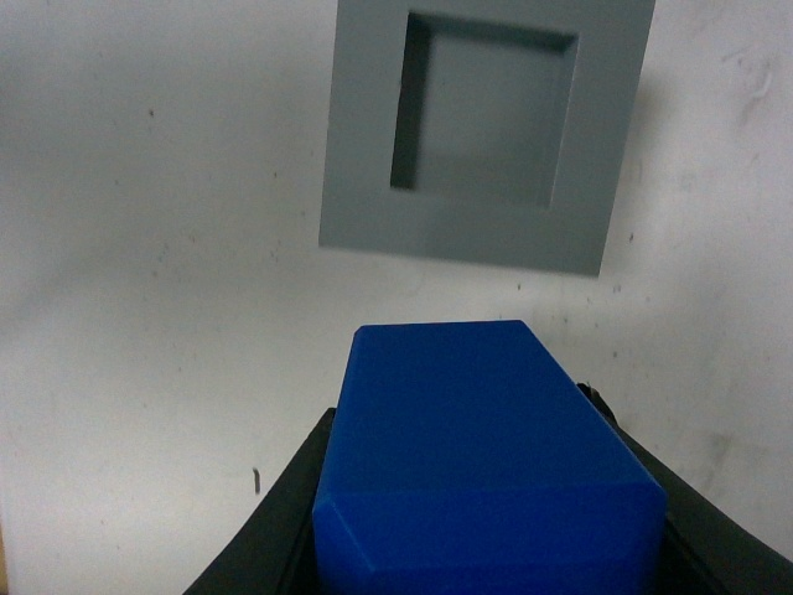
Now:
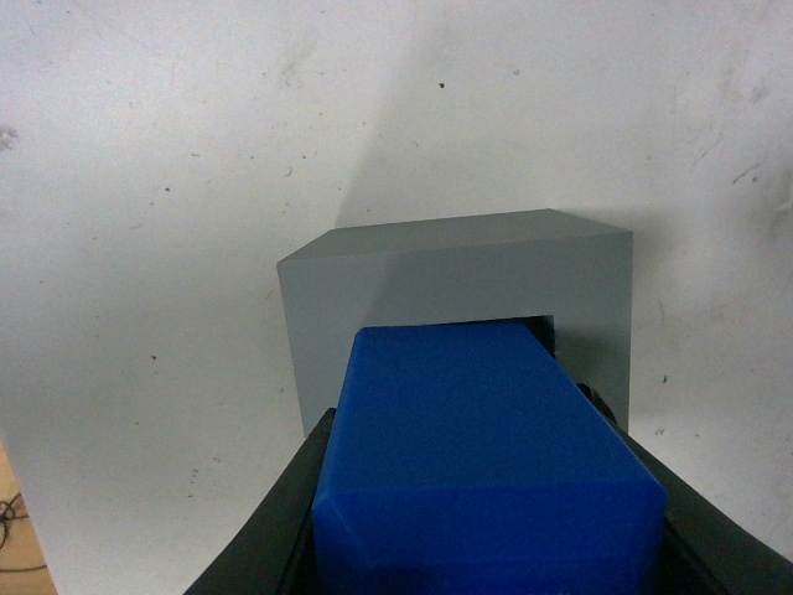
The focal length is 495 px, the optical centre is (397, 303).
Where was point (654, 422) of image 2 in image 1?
[615, 279]
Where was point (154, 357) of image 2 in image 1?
[152, 112]
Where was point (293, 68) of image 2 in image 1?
out of view
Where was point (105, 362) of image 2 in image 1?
[98, 107]
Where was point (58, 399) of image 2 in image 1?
[35, 139]
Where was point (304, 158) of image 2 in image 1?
out of view
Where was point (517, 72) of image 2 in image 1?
out of view
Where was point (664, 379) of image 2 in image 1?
[631, 237]
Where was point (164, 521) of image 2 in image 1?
[119, 297]
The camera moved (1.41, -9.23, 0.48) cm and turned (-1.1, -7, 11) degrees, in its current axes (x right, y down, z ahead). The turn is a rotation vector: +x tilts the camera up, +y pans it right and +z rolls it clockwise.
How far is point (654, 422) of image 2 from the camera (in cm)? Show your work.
Same point in image 1: (615, 279)
Lens distortion: small
Corrected for the turn = (615, 279) rotated by (1.1, 7, -11) degrees = (681, 218)
Shift in y = 218 − 422 = -204 px
Pixels from centre = 218 − 303 = -85 px
Depth = (focal length × move down − pixels from centre × move ahead) / shift = (495 × (-9.23) − (-85) × 0.48) / (-204) = (-4568.85 − (-40.8)) / (-204) = -4528.05 / (-204) = 22.2 cm
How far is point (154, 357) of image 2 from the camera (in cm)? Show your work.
Same point in image 1: (152, 112)
Lens distortion: small
Corrected for the turn = (152, 112) rotated by (1.1, 7, -11) degrees = (191, 154)
Shift in y = 154 − 357 = -203 px
Pixels from centre = 154 − 303 = -149 px
Depth = (focal length × move down − pixels from centre × move ahead) / shift = (495 × (-9.23) − (-149) × 0.48) / (-203) = (-4568.85 − (-71.52)) / (-203) = -4497.33 / (-203) = 22.2 cm
